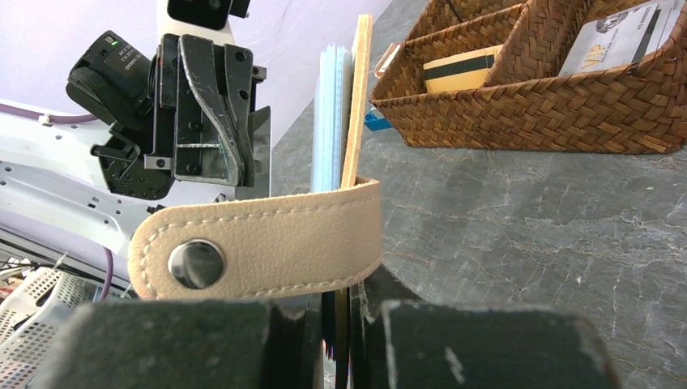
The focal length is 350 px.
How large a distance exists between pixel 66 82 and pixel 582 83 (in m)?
0.78

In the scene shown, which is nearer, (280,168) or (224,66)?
(224,66)

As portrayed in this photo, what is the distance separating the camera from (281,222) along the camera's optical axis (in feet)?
0.24

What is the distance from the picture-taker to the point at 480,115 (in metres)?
0.29

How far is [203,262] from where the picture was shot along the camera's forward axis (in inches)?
2.71

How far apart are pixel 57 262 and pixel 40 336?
0.460ft

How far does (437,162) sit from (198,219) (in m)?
0.34

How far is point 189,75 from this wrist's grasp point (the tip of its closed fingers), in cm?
15.8

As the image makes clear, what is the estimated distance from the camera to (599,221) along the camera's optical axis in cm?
23.3

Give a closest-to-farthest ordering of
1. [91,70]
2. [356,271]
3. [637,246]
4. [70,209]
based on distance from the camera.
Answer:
[356,271] → [637,246] → [91,70] → [70,209]

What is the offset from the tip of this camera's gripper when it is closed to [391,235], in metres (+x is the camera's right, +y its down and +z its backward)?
(0.053, 0.024, -0.213)

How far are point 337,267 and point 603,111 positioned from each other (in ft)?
0.78

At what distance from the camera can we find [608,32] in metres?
0.30

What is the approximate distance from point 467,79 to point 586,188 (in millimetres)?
176

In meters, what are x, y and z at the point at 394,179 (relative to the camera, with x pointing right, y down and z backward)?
(0.061, -0.019, -0.411)

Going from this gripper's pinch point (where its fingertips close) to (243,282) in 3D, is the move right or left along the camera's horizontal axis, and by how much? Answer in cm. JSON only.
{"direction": "left", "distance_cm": 1.9}

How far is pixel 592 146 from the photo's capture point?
0.26 m

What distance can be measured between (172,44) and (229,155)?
0.333 ft

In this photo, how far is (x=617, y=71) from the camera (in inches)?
7.75

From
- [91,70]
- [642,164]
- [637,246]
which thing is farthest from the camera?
[91,70]

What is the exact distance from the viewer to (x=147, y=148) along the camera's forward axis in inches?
13.24

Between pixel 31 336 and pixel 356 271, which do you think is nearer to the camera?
pixel 356 271

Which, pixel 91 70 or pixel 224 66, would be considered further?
pixel 91 70

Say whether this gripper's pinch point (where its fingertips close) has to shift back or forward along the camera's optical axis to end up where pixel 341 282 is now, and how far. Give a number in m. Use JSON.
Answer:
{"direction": "back", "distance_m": 0.071}

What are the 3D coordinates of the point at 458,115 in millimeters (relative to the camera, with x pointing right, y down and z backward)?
(105, -73, -316)

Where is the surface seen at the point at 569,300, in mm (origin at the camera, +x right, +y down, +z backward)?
(145, 66, -220)

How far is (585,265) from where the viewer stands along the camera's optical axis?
22.5 centimetres
